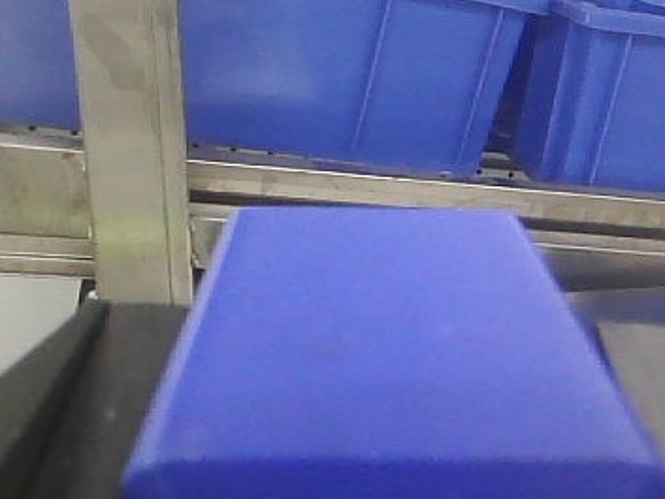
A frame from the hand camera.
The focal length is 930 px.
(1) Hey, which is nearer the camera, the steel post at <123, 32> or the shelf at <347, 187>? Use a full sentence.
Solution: Weighing the steel post at <123, 32> against the shelf at <347, 187> for camera distance, the nearer is the steel post.
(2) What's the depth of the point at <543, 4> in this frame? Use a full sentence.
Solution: Judging by eye, the point at <543, 4> is 29.3 in from the camera.
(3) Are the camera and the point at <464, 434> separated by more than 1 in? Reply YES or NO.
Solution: YES
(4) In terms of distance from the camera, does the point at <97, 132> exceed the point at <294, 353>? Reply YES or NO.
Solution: YES
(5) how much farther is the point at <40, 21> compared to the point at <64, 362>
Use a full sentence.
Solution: The depth gap between the point at <64, 362> and the farther point at <40, 21> is 21.8 in.
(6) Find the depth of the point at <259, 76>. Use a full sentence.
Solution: The z-distance from the camera to the point at <259, 76> is 28.4 in.
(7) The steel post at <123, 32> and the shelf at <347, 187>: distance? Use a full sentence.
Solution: The distance separating the steel post at <123, 32> and the shelf at <347, 187> is roughly 8.3 in.
